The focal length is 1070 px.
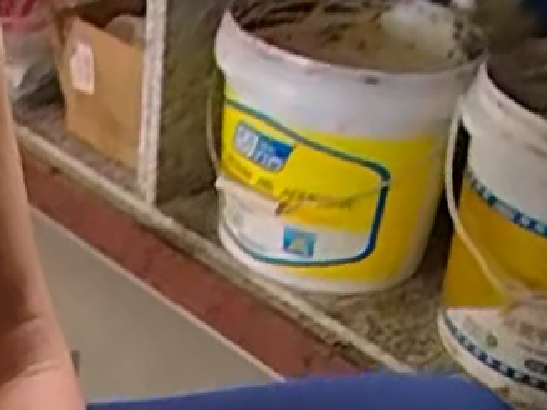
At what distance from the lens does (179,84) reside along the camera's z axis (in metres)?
1.148

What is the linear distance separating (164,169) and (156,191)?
0.101ft

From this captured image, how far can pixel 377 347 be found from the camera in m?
1.015

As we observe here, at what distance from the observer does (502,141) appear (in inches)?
34.58

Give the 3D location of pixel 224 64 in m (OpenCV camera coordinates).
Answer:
(-0.047, -0.136, 1.046)

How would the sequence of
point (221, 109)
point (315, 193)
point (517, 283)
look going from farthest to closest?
point (221, 109)
point (315, 193)
point (517, 283)

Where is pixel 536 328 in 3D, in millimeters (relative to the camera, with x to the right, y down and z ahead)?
(226, 106, 916)

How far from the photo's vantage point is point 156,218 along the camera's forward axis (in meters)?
1.187

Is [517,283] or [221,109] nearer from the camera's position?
[517,283]

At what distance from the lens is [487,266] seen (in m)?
0.896

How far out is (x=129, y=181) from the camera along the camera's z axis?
1209 mm

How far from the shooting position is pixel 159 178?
120.8 centimetres

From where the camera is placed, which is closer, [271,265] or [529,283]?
[529,283]

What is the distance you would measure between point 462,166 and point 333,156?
120 mm

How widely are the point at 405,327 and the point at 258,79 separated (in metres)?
0.280

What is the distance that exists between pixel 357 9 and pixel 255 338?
38.4 cm

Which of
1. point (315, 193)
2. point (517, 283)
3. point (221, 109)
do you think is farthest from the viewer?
point (221, 109)

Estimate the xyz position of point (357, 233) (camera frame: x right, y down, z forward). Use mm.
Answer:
(81, 28, 1035)

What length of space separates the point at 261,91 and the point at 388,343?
0.269 meters

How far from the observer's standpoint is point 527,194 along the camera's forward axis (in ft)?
2.778

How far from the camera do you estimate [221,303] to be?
1123 millimetres

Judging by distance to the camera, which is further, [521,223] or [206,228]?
[206,228]

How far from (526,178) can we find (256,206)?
1.005 ft
